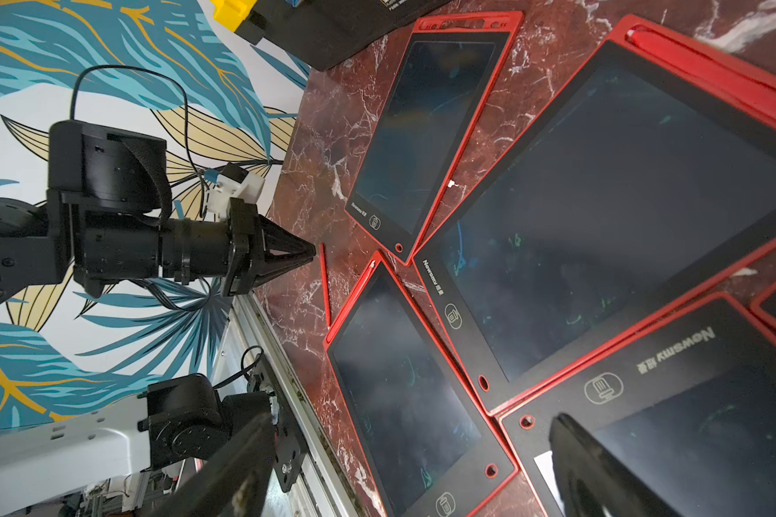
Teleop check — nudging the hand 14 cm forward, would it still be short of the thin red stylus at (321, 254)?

yes

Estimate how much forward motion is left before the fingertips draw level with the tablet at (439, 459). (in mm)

About 84 mm along the axis.

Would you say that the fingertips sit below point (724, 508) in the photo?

No.

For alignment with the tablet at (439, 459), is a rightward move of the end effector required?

yes

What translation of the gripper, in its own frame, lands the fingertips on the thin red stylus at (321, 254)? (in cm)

Go 12.6 cm to the left, 9.0 cm down and 31.1 cm forward.

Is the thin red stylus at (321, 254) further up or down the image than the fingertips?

The thin red stylus at (321, 254) is further up in the image.

